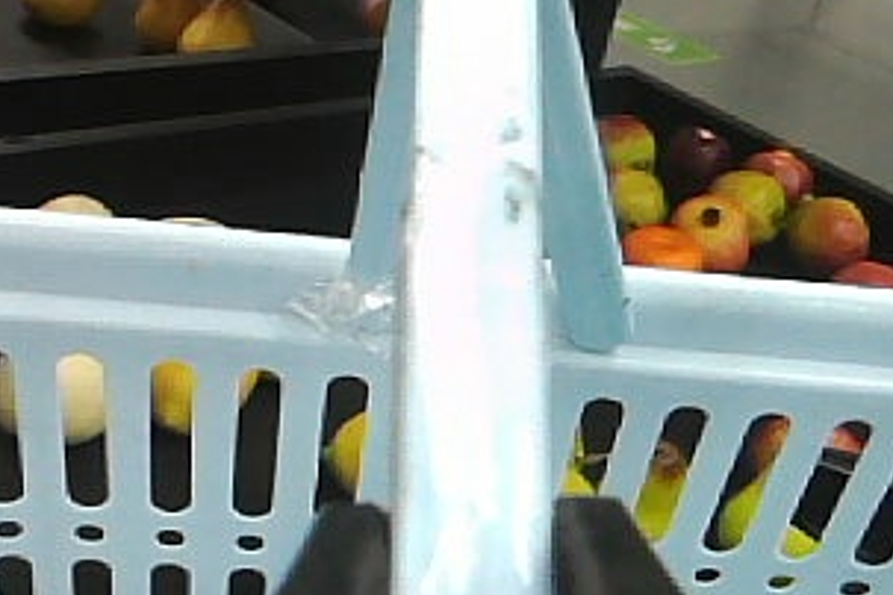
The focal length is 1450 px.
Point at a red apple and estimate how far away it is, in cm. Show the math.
Location: (711, 219)
Edge pixels: (695, 198), (744, 264)
Apparent span = sqrt((744 - 695)**2 + (264 - 198)**2) = 82 px
Actual span ~ 7.1 cm
Distance from the camera = focal length * actual span / apparent span = 1450 * 7.1 / 82 = 125.5 cm
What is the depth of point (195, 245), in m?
0.26
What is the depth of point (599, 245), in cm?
24.6
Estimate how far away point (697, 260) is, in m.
1.20
